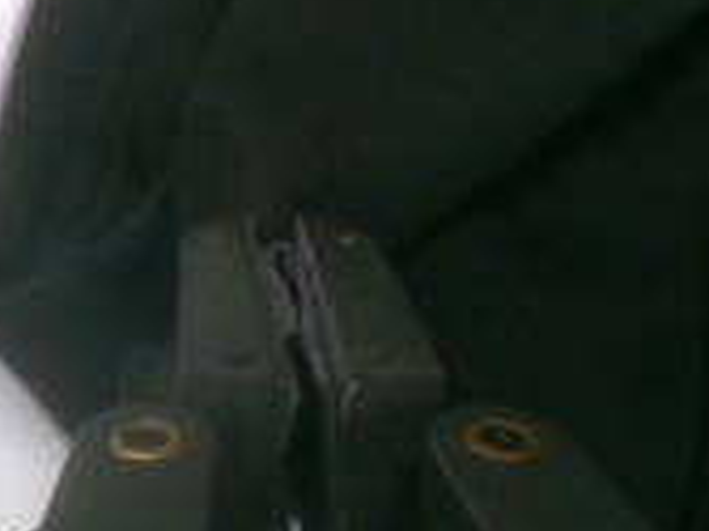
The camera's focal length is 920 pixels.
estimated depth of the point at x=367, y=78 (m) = 0.149
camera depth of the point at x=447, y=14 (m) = 0.158
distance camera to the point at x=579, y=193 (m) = 0.169
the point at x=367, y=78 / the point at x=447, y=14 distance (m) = 0.020
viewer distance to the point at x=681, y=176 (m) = 0.174
